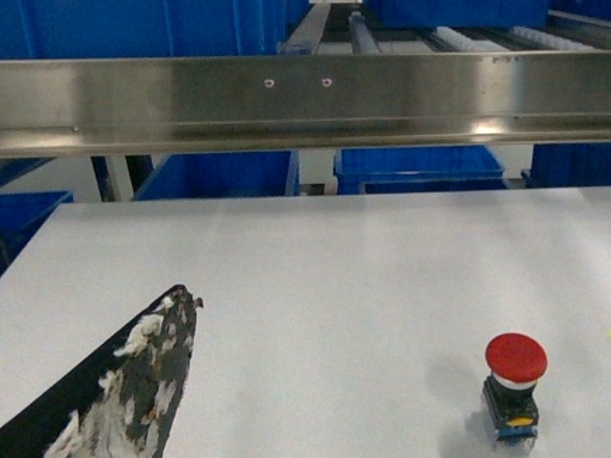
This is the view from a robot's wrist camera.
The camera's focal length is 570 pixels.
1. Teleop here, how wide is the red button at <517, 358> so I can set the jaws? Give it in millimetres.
37 millimetres, roughly.
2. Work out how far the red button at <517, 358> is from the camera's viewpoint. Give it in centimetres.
Looks like 35.2 centimetres.
